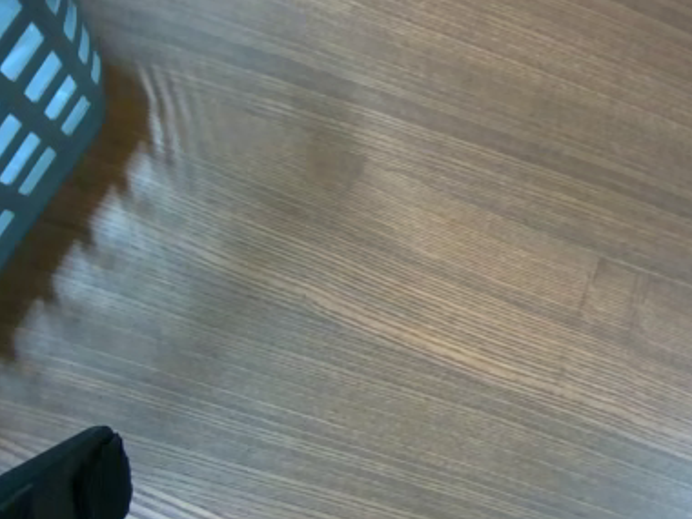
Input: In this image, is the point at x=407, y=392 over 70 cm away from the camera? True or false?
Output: False
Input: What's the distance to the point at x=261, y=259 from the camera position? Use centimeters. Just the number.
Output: 36
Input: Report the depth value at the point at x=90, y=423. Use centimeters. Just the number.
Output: 34
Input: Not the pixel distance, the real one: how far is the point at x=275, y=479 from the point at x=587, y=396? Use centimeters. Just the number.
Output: 19
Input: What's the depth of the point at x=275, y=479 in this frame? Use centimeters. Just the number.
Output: 34
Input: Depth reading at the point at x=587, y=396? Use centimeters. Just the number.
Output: 35
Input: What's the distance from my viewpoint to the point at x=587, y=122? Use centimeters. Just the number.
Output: 38
